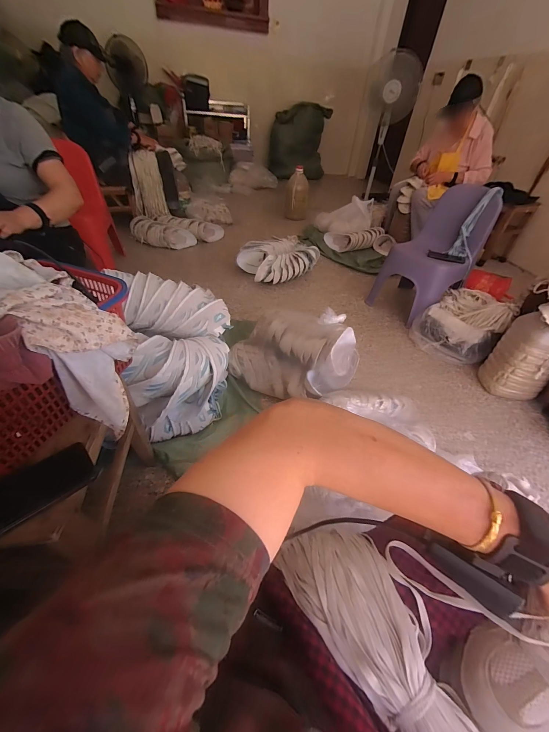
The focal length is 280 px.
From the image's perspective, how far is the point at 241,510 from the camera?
0.17 m

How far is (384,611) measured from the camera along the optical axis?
30.2 cm

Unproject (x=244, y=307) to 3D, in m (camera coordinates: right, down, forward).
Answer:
(-0.156, -0.308, 1.498)

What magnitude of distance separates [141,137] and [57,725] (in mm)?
2565

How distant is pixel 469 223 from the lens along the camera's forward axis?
130.9 cm

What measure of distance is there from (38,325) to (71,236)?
1.09 m

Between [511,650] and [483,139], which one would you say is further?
[483,139]

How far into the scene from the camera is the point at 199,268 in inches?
70.08

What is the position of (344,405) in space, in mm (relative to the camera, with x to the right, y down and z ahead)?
(206, 115, 831)

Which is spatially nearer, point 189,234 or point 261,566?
point 261,566

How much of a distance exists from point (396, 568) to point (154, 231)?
2127mm

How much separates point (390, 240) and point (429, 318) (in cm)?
101.0

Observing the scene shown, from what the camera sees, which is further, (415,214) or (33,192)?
(415,214)

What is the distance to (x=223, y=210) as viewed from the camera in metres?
2.30

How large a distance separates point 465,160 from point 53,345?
243.9cm

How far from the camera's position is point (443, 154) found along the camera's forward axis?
6.056 ft

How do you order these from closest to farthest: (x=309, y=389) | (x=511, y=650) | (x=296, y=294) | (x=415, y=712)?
(x=415, y=712) → (x=511, y=650) → (x=309, y=389) → (x=296, y=294)

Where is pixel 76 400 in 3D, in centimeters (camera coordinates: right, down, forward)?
(-29.8, 5.2, 42.7)

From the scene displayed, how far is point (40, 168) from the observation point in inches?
37.04

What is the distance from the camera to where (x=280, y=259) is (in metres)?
1.61

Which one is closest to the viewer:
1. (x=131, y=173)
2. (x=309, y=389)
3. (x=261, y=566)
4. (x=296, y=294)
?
(x=261, y=566)

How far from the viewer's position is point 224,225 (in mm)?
2304

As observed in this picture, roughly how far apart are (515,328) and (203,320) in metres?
1.11
